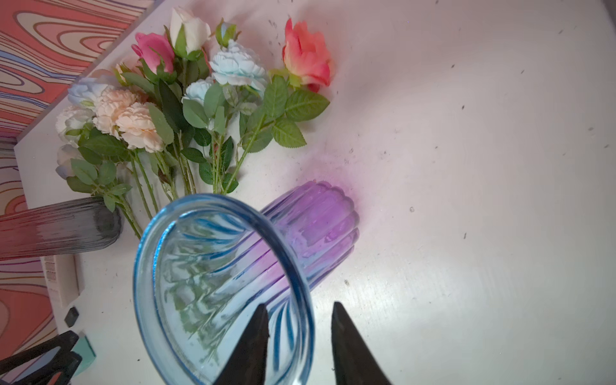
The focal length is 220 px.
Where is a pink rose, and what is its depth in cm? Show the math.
Pixel: (306, 56)
Opposite edges: (283, 61), (326, 46)
Span in the image = sqrt((326 - 283)**2 + (61 - 46)**2) = 46 px
Actual span ~ 5.4 cm
Distance from the camera = focal length * actual span / span in the image = 220 * 5.4 / 46 = 25.8 cm
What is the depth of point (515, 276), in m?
0.231
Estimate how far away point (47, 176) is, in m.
0.556
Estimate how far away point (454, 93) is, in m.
0.241
